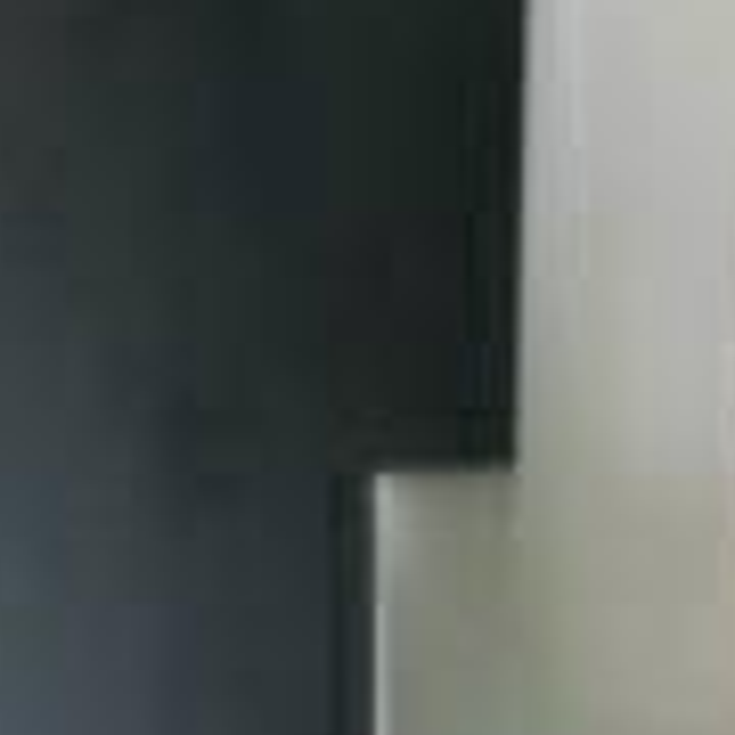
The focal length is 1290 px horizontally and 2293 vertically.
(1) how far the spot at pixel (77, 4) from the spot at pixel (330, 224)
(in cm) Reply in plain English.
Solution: Measured in 3D, the distance from the spot at pixel (77, 4) to the spot at pixel (330, 224) is 2.8 centimetres.
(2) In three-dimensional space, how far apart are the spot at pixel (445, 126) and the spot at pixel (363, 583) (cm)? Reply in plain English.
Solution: The spot at pixel (445, 126) and the spot at pixel (363, 583) are 3.0 centimetres apart.
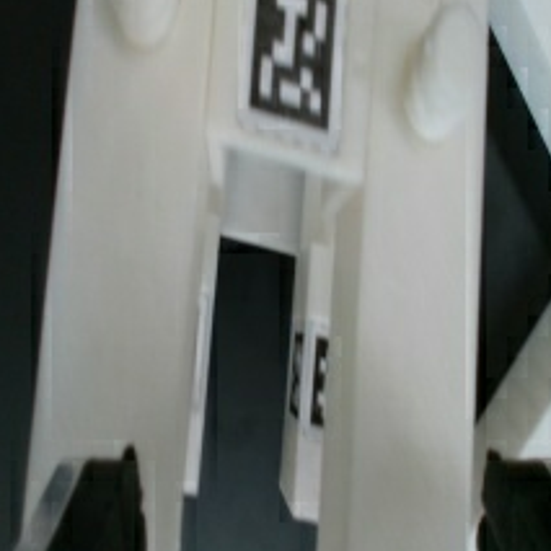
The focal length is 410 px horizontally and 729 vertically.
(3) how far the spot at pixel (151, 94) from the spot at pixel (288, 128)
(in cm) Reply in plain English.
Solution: Measured in 3D, the distance from the spot at pixel (151, 94) to the spot at pixel (288, 128) is 3.3 centimetres.
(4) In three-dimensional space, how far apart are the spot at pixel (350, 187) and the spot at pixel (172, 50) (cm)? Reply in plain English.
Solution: The spot at pixel (350, 187) and the spot at pixel (172, 50) are 4.8 centimetres apart.
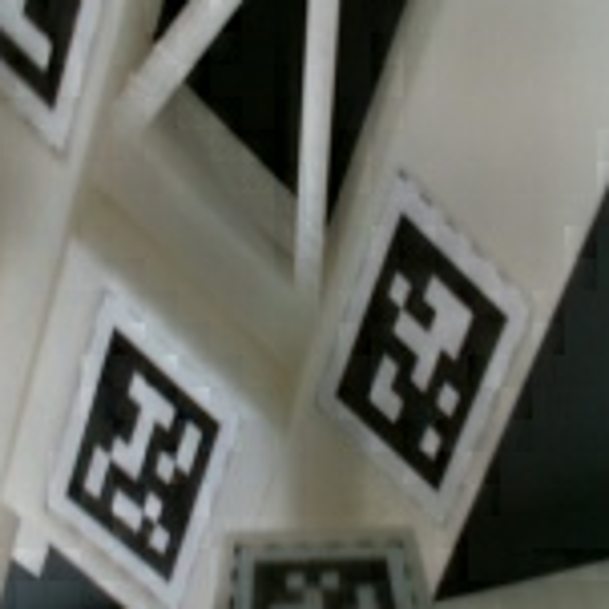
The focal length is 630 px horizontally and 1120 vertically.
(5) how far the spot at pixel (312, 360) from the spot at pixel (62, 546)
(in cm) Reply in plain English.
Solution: Measured in 3D, the distance from the spot at pixel (312, 360) to the spot at pixel (62, 546) is 4.7 centimetres.
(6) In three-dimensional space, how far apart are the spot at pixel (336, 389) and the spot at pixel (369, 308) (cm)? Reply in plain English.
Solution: The spot at pixel (336, 389) and the spot at pixel (369, 308) are 0.9 centimetres apart.
